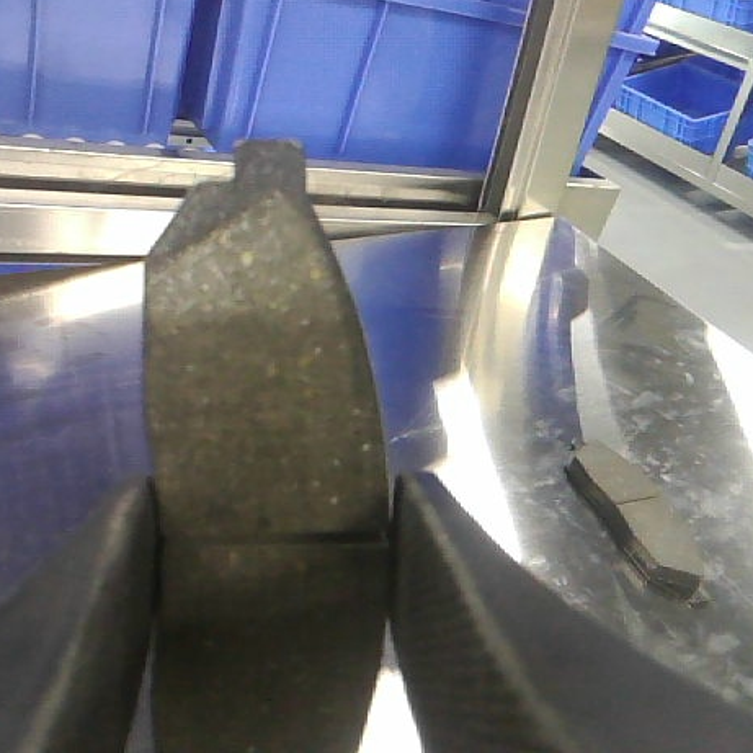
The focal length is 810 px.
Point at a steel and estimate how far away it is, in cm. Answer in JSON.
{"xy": [575, 10], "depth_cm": 68.3}
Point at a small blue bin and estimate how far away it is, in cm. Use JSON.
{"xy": [44, 51], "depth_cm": 68.3}
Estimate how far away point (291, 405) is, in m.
0.109
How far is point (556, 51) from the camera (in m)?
0.702
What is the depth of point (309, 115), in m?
0.758
